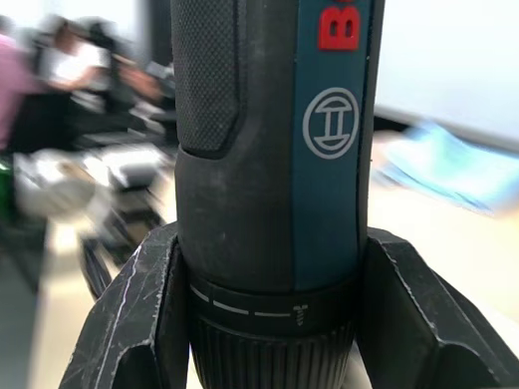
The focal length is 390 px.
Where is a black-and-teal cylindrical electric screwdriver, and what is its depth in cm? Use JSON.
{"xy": [277, 29], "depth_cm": 5.7}
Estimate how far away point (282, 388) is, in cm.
7.6
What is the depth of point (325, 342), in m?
0.074
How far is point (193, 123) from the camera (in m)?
0.065
